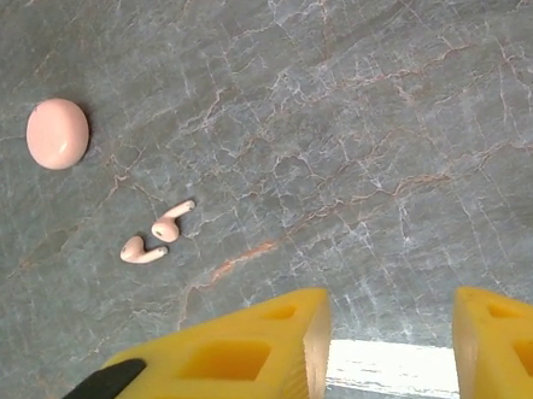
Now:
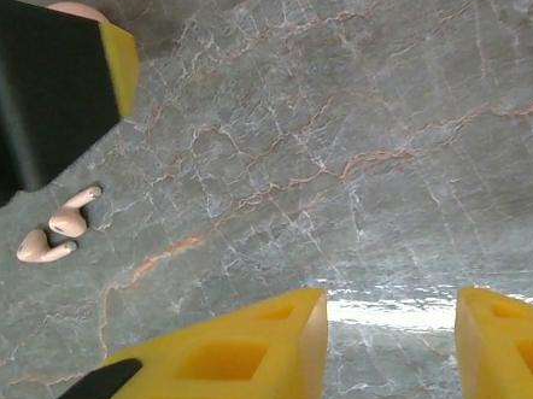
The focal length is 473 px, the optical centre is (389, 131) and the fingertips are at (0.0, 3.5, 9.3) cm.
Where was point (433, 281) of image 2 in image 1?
[463, 279]
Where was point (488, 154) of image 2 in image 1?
[508, 178]
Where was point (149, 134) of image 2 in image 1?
[240, 159]
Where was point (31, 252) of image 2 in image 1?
[131, 254]
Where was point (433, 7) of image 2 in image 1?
[469, 68]
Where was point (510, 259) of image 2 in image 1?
[524, 260]
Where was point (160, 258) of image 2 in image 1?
[238, 261]
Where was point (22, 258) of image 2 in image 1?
[124, 258]
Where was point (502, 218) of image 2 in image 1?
[518, 228]
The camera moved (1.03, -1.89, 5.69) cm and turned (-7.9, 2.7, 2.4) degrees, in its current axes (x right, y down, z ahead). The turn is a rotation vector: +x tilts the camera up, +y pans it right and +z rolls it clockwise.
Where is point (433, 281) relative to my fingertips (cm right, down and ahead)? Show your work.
Same point in image 1: (463, 279)
Lens distortion: small
Without the rotation = (463, 279) rotated by (7.9, -2.7, -2.4) degrees = (443, 207)
Disparity in y = 207 − 281 = -74 px
Pixels from centre = 207 − 131 = 76 px
Depth = (focal length × move down − pixels from centre × move ahead) / disparity = (473 × (-1.89) − 76 × 5.69) / (-74) = (-893.97 − 432.44) / (-74) = -1326.41 / (-74) = 17.9 cm
Right of the camera = (x − centre x) × depth / focal length = (433 − 389) × 17.9 / 473 = 1.7 cm
Down from the camera = (y − centre y) × depth / focal length = (281 − 131) × 17.9 / 473 = 5.7 cm
From the fingertips = (right, down, depth) − fingertips = (1.7, 5.7, 17.9) − (0.0, 3.5, 9.3) = (1.7, 2.2, 8.6) cm
If I closed now, would that point be between the fingertips? no
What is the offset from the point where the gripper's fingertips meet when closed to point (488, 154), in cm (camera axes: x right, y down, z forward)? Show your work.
Same point in image 1: (508, 178)
Lens distortion: small
Without the rotation = (508, 178) rotated by (7.9, -2.7, -2.4) degrees = (485, 108)
Disparity in y = 108 − 154 = -46 px
Pixels from centre = 108 − 131 = -23 px
Depth = (focal length × move down − pixels from centre × move ahead) / disparity = (473 × (-1.89) − (-23) × 5.69) / (-46) = (-893.97 − (-130.87)) / (-46) = -763.1 / (-46) = 16.6 cm
Right of the camera = (x − centre x) × depth / focal length = (488 − 389) × 16.6 / 473 = 3.5 cm
Down from the camera = (y − centre y) × depth / focal length = (154 − 131) × 16.6 / 473 = 0.8 cm
From the fingertips = (right, down, depth) − fingertips = (3.5, 0.8, 16.6) − (0.0, 3.5, 9.3) = (3.5, -2.7, 7.3) cm
If I closed now, would that point be between the fingertips? no
